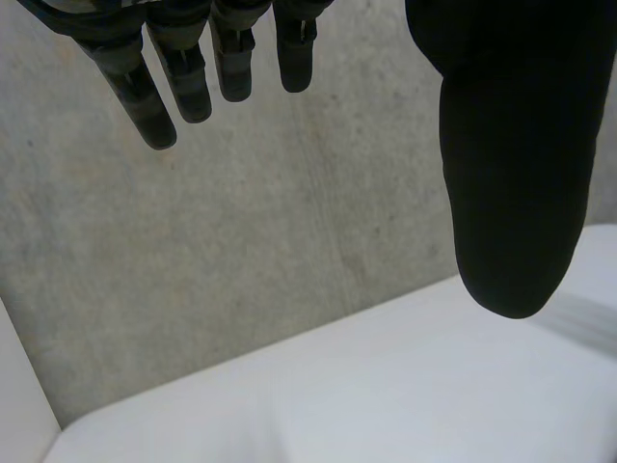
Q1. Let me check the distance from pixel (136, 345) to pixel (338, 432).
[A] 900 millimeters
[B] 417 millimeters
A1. [B]

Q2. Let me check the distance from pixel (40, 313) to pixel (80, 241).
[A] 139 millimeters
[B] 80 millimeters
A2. [A]

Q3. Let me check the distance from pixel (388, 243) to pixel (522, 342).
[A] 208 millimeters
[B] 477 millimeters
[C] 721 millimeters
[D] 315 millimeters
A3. [D]

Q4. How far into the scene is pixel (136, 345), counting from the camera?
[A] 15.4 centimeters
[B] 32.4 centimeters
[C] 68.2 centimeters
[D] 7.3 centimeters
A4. [C]

